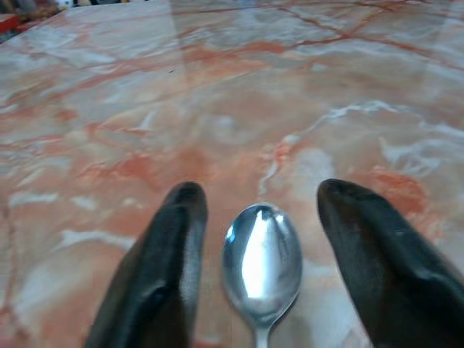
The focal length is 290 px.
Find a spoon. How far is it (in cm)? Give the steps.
Position in the image: (261, 259)
Edge pixels: (221, 275), (301, 275)
Size in pixels = 301 − 221 = 80 px
Physical size ≈ 3.7 cm
Depth = focal length × physical size ÷ size in pixels = 290 × 3.7 ÷ 80 = 13.4 cm
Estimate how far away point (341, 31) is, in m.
0.40
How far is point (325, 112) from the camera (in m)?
0.25
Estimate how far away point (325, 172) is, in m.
0.19
